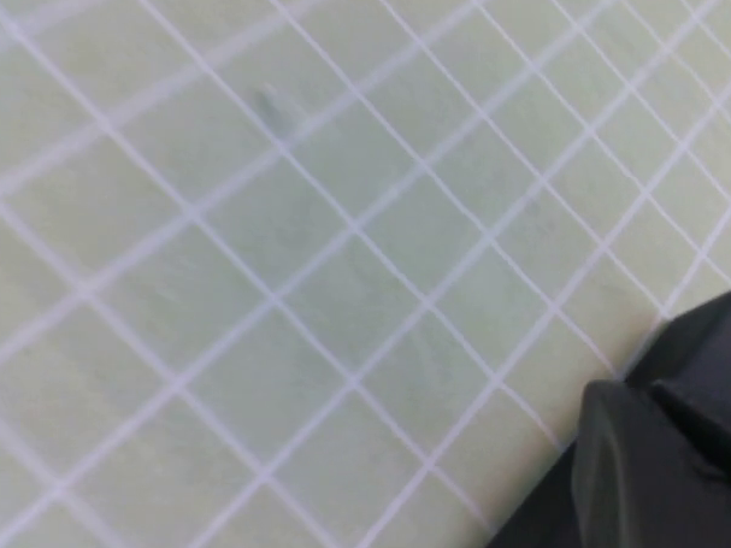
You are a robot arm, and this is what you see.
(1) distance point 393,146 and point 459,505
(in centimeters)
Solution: 14.3 cm
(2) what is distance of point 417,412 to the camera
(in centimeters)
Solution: 26.4 cm
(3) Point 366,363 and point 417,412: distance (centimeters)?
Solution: 2.6 cm
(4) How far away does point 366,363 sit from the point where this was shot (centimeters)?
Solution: 26.2 cm
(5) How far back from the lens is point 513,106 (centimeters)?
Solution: 33.8 cm
